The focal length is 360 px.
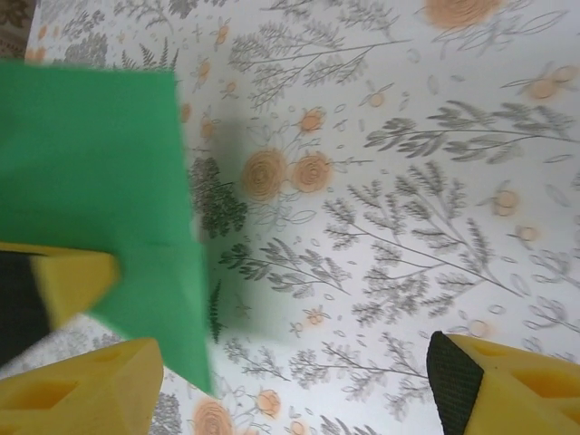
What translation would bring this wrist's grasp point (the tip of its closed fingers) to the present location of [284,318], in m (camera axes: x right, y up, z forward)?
(-0.007, -0.035, 0.152)

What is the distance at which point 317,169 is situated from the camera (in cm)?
24.6

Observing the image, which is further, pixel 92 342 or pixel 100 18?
pixel 100 18

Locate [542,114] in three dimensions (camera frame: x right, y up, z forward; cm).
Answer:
(12.9, 5.3, 18.1)

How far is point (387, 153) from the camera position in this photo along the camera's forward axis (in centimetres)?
22.2

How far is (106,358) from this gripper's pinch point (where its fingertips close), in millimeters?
45

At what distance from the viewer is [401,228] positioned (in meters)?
0.211

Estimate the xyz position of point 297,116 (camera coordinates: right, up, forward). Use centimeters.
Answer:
(0.4, 7.4, 26.1)

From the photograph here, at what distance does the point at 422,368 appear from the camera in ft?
0.640

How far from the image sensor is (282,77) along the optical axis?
0.895ft

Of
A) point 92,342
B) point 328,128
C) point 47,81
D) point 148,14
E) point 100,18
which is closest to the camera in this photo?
point 47,81

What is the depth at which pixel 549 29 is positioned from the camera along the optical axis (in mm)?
185

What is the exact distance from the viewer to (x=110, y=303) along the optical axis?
0.198 meters

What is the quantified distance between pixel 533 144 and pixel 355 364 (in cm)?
15.8

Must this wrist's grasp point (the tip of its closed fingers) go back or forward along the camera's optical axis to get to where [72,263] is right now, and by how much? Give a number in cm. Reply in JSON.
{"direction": "forward", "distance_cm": 6.8}

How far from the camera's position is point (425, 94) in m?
0.214

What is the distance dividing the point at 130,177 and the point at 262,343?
0.143 meters

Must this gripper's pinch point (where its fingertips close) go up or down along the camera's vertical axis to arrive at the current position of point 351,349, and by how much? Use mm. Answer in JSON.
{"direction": "down", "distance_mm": 46}

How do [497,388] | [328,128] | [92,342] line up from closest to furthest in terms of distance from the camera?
[497,388] < [328,128] < [92,342]

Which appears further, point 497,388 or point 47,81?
point 47,81

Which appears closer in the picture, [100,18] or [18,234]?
[18,234]

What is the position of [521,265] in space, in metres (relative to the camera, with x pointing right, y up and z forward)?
(0.116, -0.025, 0.178)

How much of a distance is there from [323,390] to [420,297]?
0.086 m

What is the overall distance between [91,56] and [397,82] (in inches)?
15.57

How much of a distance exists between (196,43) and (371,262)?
0.263m

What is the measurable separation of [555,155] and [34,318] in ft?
0.835

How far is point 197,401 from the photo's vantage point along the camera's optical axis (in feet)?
0.904
